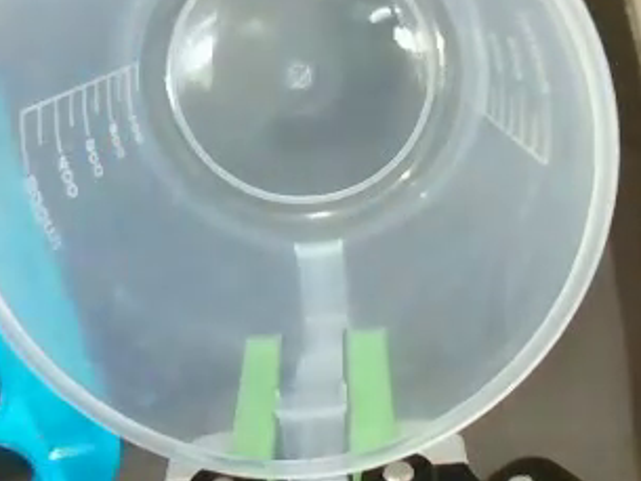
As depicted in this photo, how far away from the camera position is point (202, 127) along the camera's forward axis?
202 millimetres

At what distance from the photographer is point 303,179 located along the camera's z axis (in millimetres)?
209

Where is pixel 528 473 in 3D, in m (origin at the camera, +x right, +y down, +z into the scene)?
(0.032, 0.035, 0.110)

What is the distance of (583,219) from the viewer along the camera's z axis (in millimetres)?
112

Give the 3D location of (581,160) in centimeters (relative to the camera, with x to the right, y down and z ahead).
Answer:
(4.1, -1.2, 11.5)

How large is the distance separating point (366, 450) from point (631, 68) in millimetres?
185

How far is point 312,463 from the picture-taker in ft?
0.372

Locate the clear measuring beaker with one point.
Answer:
(299, 116)

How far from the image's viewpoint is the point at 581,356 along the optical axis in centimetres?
29.8

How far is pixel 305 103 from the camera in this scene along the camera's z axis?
20.5 cm

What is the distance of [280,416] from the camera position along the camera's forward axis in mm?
126

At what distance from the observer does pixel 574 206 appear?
4.63 inches
